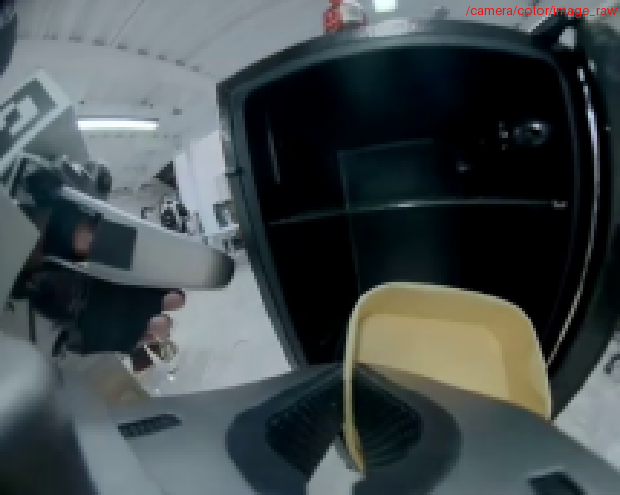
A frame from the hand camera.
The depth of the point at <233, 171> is 9 in.
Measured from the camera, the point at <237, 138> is 8 in away.
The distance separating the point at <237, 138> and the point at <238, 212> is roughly 3 in.
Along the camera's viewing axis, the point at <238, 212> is 9 in out.
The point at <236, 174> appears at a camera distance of 9 in.
